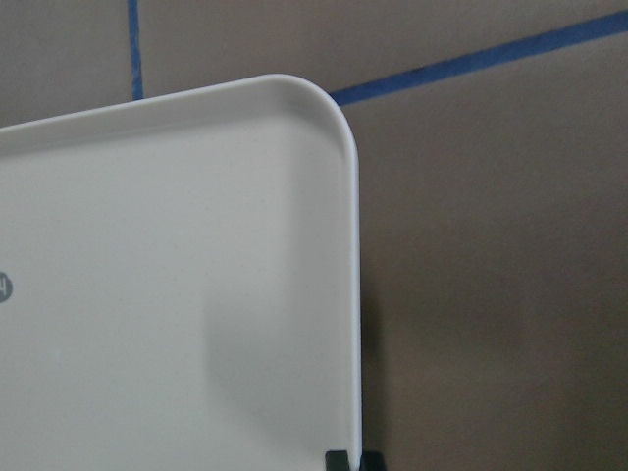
Of the pair point 491,432 and point 317,314, the one farther out is point 491,432.
Point 394,244 and point 244,346 sit about 10.0 cm from each other.
Of point 25,229 and point 244,346, the more distant from the viewpoint is point 25,229.
The camera sees point 394,244 at a depth of 24.7 cm.
distance from point 317,314 to point 329,386 is roughly 2.9 cm
